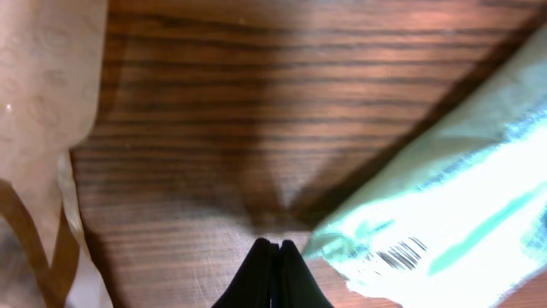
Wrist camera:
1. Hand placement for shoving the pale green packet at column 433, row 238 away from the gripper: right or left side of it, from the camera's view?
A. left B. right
A. left
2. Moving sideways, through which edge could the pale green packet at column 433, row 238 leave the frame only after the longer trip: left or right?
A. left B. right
A. left
